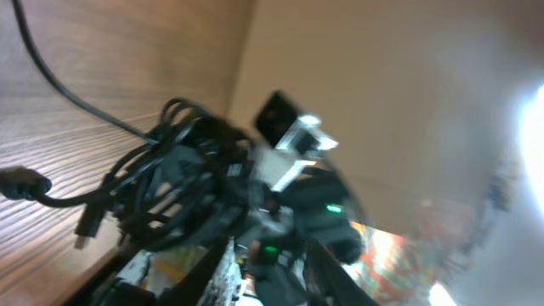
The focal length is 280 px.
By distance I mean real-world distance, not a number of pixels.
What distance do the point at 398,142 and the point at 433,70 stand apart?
8.21 inches

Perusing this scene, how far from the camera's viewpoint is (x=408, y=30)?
699 mm

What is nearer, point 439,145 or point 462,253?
point 439,145

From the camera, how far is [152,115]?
15.47 inches

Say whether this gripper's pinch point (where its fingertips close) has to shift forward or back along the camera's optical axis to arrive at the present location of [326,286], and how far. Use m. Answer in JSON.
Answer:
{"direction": "back", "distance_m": 0.025}

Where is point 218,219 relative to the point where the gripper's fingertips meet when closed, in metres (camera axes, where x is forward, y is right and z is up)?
(0.084, -0.034, -0.009)

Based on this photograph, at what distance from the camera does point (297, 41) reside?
0.741 m

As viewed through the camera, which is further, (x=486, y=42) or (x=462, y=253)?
(x=462, y=253)

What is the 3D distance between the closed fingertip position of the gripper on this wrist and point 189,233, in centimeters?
8.6

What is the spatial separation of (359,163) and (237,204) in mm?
689

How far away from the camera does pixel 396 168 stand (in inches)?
31.76

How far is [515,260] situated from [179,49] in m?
2.951

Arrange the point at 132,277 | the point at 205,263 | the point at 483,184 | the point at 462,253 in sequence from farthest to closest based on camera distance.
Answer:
the point at 462,253 > the point at 483,184 > the point at 132,277 > the point at 205,263

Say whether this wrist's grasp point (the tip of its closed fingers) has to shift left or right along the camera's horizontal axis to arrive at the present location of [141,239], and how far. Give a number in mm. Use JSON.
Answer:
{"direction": "left", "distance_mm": 73}

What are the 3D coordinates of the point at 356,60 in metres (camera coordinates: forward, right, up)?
(0.736, 0.225, 0.249)

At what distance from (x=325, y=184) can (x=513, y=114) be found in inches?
29.85

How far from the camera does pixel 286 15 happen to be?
0.727m

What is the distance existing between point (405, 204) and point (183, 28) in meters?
0.769

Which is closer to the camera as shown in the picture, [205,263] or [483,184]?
[205,263]

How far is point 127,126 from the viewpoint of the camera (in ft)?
1.115

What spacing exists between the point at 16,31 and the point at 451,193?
96.1cm

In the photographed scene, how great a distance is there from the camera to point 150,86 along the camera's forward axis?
365 millimetres

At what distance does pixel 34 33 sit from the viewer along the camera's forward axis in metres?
0.198

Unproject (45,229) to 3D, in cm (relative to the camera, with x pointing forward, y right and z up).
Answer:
(26.6, -22.2, -7.3)

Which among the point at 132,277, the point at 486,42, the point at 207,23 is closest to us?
the point at 132,277

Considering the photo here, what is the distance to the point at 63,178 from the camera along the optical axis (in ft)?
0.875

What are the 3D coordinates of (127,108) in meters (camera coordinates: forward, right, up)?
(0.333, -0.176, 0.055)
